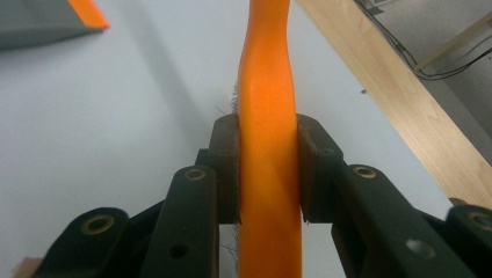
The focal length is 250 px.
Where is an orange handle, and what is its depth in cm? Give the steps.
Pixel: (268, 244)
Opposite edges: (240, 139), (296, 139)
Span in pixels = 296 − 240 = 56 px
True span ≈ 1.9 cm
Distance from the camera = focal length × true span ÷ span in pixels = 250 × 1.9 ÷ 56 = 8.5 cm
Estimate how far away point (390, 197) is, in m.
0.062
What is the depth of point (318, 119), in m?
0.212
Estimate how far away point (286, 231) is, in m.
0.085
